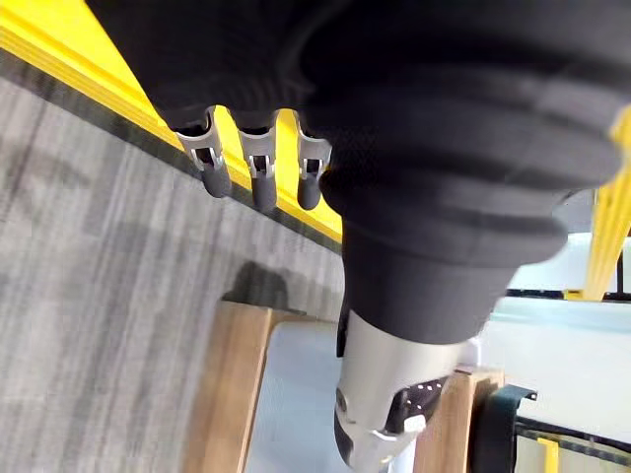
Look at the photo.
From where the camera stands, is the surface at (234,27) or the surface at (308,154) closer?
surface at (234,27)
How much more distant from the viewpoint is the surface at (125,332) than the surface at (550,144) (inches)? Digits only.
19.3
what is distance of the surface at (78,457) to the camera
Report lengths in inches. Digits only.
19.0
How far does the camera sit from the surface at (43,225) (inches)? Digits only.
17.9
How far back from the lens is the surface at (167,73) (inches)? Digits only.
2.8
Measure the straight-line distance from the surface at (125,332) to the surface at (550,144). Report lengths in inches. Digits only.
25.7
